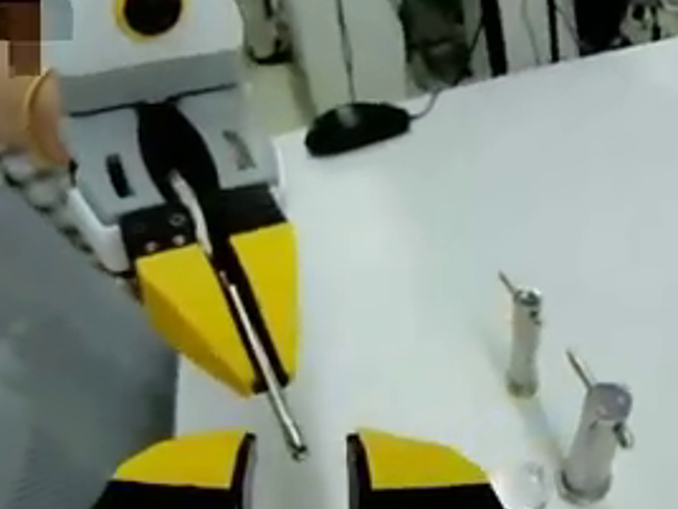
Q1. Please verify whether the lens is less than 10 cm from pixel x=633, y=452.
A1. no

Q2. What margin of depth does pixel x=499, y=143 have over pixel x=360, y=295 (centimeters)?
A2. 12.4 cm

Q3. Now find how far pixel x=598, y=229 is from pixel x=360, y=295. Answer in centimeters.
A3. 17.7 cm

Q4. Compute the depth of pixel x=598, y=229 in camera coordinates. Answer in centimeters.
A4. 35.4 cm

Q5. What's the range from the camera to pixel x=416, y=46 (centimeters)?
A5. 249.3 cm

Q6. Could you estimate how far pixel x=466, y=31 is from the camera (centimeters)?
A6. 246.5 cm

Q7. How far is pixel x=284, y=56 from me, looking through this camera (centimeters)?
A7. 366.2 cm

